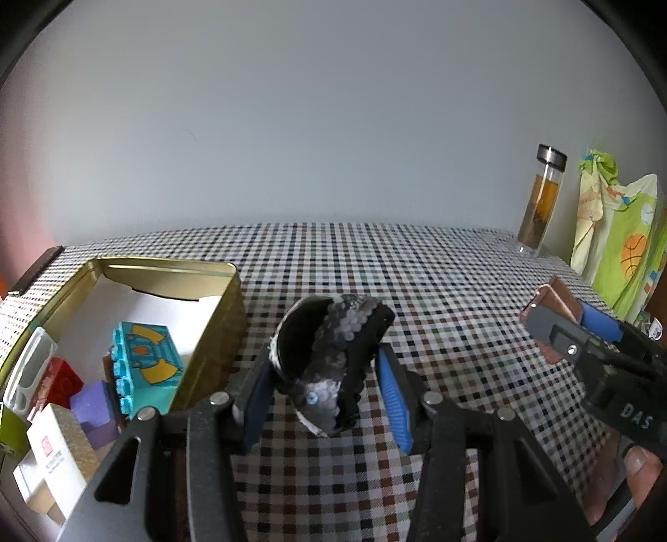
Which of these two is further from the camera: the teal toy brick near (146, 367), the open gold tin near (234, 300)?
I'd go with the open gold tin.

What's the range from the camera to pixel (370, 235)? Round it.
The camera is 36 cm from pixel (370, 235).

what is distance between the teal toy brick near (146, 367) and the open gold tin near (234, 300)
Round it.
Straight line: 8 cm.

